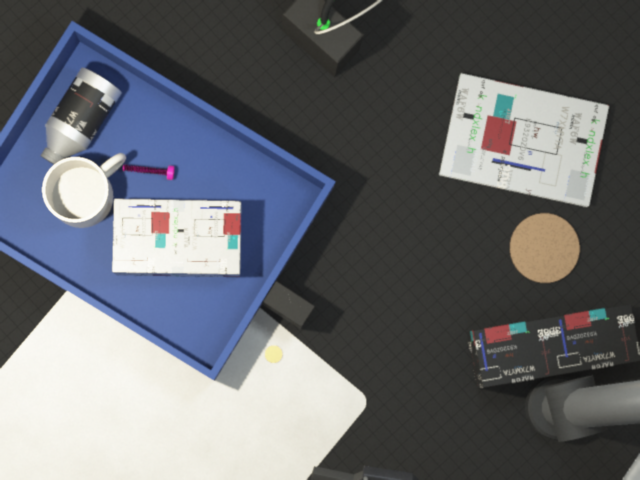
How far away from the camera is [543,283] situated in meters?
2.306

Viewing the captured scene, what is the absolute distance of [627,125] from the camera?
232.9 cm

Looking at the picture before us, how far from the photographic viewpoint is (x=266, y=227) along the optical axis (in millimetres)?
2297

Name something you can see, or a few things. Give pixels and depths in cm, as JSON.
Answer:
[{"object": "coin", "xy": [273, 354], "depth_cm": 228.4}]

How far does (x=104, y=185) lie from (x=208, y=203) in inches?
6.16

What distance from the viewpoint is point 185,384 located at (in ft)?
7.474

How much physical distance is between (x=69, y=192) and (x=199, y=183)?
0.172m

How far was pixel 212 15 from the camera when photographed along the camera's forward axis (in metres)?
2.323

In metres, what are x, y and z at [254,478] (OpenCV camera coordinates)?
(-0.086, 0.313, 2.271)

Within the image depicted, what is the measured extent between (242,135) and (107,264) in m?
0.248

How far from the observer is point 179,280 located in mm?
2287

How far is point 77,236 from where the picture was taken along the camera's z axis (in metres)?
2.287

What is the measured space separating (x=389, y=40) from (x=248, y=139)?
242 millimetres

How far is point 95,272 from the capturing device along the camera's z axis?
2.284m

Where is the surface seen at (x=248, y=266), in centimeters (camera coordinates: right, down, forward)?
(-9.5, 3.5, 229.2)
